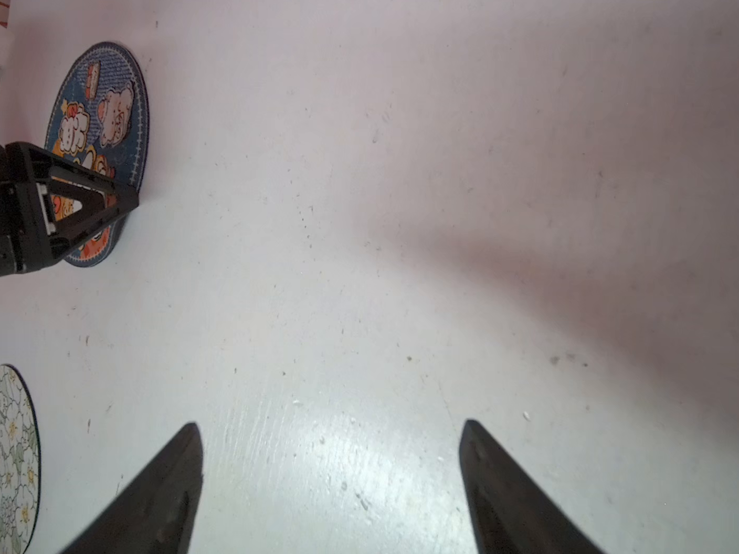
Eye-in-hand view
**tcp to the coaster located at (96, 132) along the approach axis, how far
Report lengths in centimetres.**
25.5 cm.

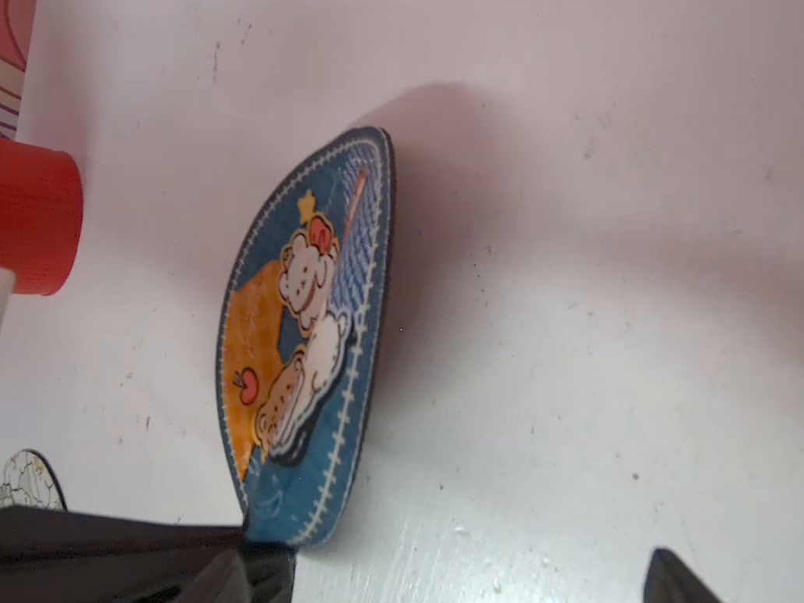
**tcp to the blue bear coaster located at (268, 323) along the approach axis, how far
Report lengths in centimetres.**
11.6 cm.

